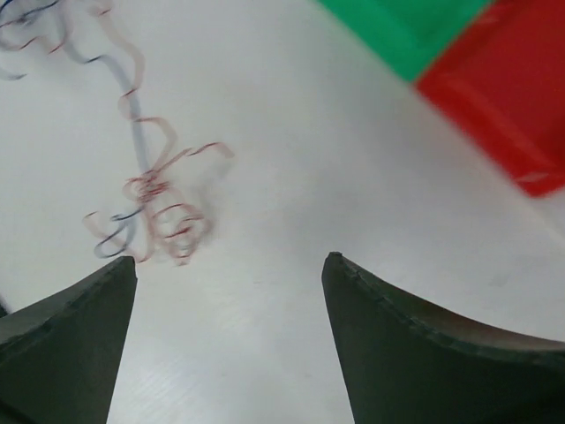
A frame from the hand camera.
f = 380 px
Along the gripper's pointing direction, would the red bin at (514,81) lie beyond a 3 inches advance?
Answer: yep
Should the jaws be shifted right to match up with the red bin?
Answer: yep
